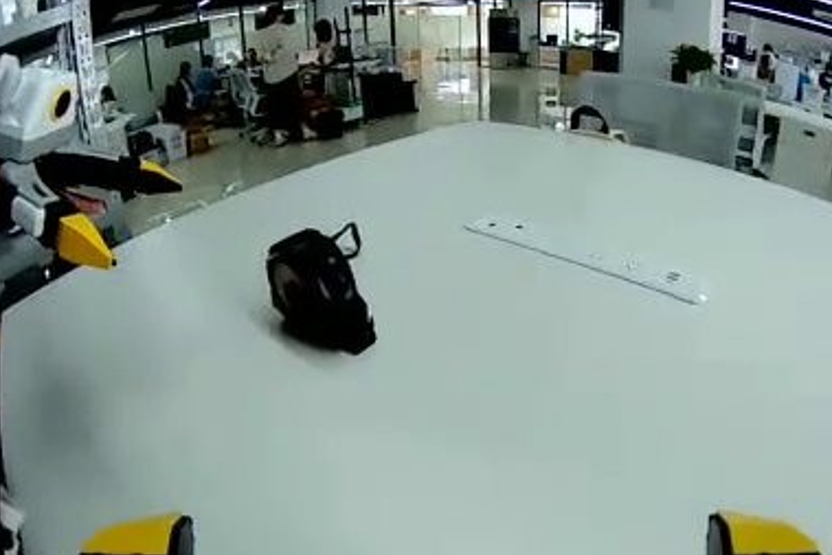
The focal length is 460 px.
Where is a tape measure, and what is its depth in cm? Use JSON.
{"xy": [319, 290], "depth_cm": 35.1}
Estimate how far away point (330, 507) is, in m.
0.246
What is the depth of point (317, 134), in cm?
429.5
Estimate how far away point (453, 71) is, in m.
5.503
